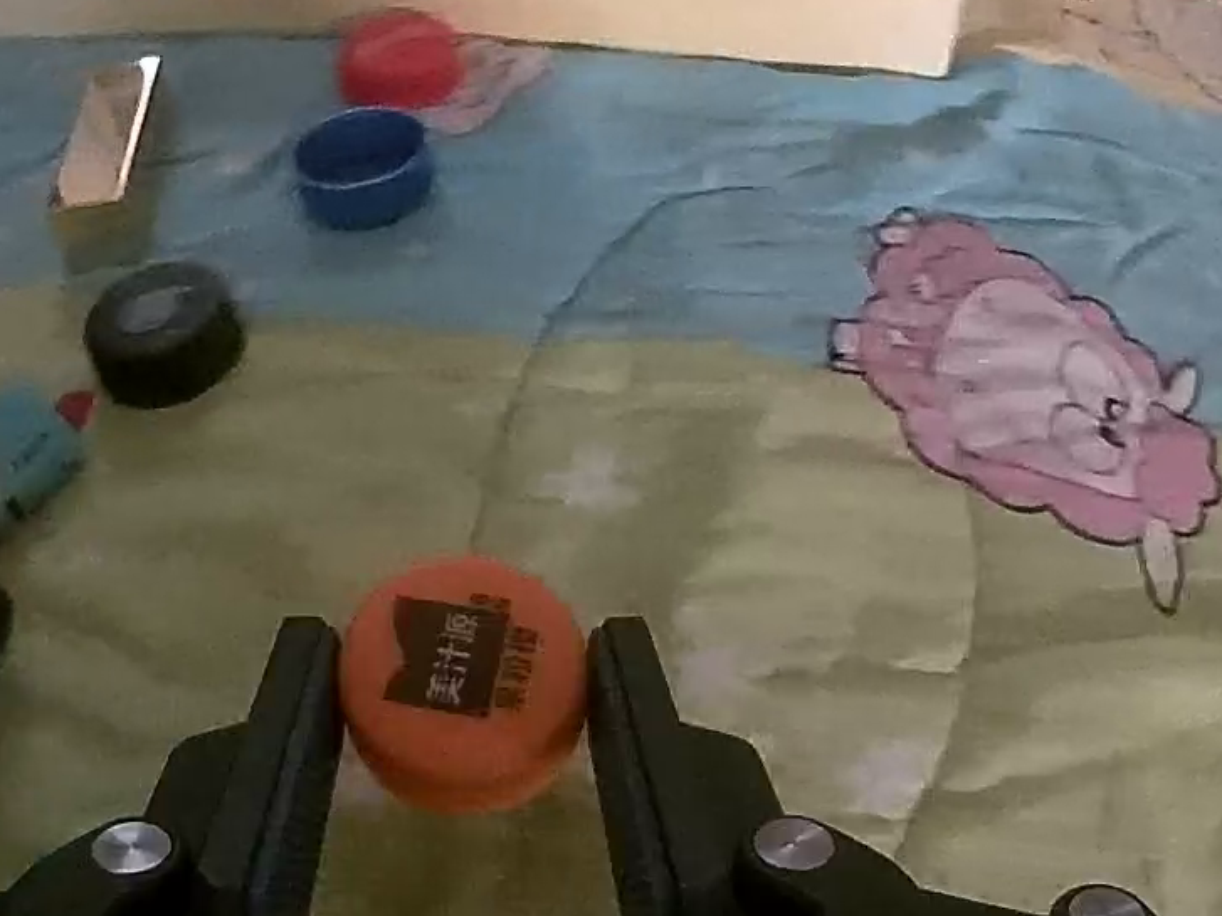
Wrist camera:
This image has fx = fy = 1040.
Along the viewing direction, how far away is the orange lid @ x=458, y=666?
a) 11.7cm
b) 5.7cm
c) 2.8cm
a)
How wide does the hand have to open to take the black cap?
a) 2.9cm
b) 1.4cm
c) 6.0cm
a)
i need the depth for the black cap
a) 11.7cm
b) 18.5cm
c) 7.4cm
b)
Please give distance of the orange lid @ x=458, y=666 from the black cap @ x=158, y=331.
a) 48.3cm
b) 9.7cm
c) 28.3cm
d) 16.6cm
b)
